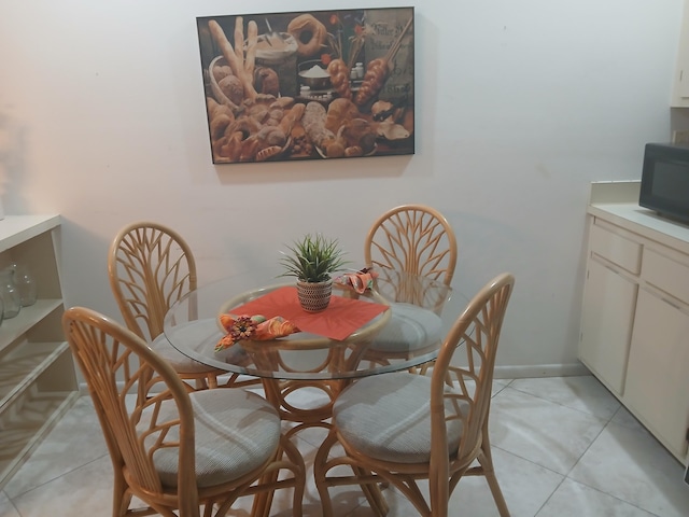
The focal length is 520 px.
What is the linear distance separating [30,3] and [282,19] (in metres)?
1.08

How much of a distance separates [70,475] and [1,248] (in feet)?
3.13

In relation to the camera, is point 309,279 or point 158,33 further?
point 158,33

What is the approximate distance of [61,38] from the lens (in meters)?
2.28

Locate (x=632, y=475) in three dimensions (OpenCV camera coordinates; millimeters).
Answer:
(1112, 837, 2016)

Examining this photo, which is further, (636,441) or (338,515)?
(636,441)

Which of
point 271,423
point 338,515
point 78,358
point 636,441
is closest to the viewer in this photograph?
point 78,358

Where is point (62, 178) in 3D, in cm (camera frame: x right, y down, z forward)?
(-132, -38, 245)

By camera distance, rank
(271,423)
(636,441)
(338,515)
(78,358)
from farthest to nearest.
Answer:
(636,441), (338,515), (271,423), (78,358)

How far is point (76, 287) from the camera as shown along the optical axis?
2600 millimetres

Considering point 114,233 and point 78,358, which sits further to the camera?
point 114,233

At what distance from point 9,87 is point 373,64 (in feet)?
5.32

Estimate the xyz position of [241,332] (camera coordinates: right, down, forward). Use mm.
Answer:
(-297, 213, 1506)

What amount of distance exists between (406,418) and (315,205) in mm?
1260

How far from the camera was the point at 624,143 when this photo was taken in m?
2.43

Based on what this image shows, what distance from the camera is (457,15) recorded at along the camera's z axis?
2.28 metres

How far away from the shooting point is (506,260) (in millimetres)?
2590

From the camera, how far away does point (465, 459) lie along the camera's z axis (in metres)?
1.48

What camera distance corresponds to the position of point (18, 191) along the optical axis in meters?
2.46

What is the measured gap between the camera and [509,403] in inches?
99.7

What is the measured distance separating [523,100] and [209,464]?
200 centimetres

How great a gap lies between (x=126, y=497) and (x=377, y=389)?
790mm

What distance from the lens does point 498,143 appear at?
2.44 metres
